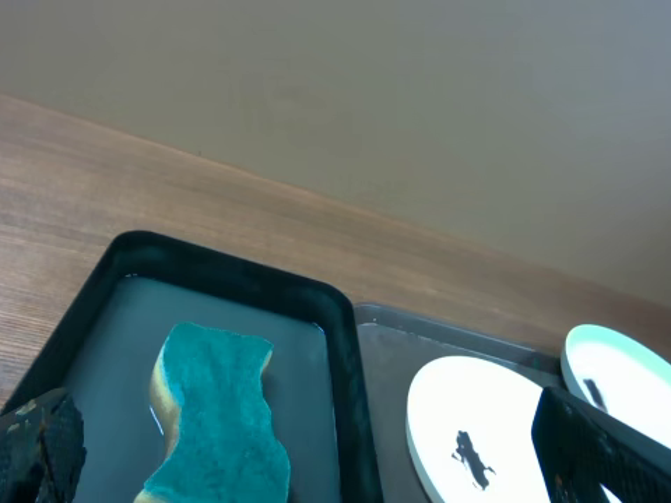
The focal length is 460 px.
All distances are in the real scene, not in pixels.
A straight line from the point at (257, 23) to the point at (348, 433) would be 439 millimeters long.
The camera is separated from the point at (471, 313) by 513 millimeters.
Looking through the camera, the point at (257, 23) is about 500 millimeters away.
